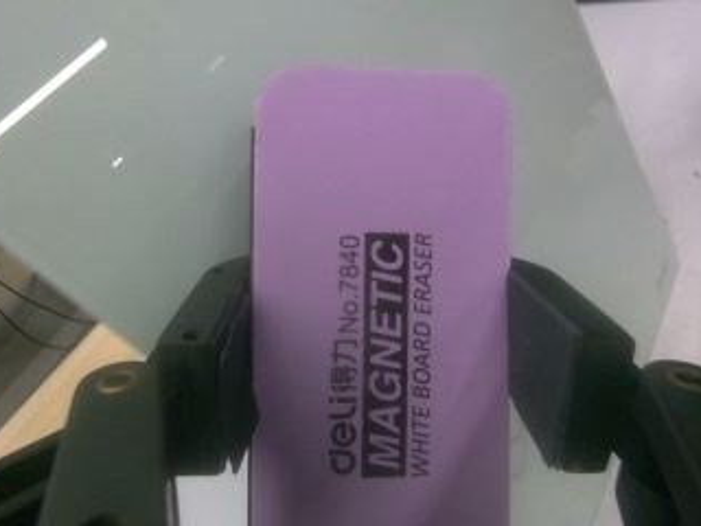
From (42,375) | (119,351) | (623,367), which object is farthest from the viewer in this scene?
(42,375)

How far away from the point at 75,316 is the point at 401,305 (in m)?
1.59

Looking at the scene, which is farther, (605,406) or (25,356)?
(25,356)

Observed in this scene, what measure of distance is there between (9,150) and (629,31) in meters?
0.51

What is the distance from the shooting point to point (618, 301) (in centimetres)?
23.0

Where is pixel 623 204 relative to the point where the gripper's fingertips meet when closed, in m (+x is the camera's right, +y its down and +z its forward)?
(0.126, -0.035, 0.119)

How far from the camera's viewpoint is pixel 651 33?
1.404 feet

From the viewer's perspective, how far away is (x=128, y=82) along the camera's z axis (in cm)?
9.5

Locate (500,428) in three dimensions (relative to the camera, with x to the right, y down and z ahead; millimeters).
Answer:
(25, 28, 82)

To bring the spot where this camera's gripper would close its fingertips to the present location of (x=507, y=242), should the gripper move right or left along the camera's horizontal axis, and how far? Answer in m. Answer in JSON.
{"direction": "right", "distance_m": 0.023}

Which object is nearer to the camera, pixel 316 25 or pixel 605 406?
pixel 605 406

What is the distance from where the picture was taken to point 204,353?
0.208ft

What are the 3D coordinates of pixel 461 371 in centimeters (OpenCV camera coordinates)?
(1.9, 1.8, 8.1)

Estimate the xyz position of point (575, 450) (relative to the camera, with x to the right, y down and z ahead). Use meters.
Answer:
(0.033, 0.028, 0.072)

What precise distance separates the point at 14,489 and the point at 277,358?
1.53 inches

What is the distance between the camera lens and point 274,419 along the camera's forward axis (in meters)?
0.08

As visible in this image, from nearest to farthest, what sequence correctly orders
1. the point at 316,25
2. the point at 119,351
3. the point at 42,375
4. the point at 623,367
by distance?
the point at 623,367
the point at 316,25
the point at 119,351
the point at 42,375

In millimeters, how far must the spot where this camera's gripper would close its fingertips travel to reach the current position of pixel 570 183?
130

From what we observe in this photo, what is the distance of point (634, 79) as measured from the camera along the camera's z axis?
1.304 ft

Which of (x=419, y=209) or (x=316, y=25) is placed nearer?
(x=419, y=209)

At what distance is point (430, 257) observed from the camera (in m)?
0.08

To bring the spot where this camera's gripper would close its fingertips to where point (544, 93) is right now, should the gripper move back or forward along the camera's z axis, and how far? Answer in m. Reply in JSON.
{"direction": "forward", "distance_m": 0.077}

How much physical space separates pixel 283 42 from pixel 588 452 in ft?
0.36

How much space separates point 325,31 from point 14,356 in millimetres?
1638

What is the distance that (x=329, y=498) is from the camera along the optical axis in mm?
77

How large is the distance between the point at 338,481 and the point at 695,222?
0.31 metres

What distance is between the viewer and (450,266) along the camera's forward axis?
8.2 centimetres
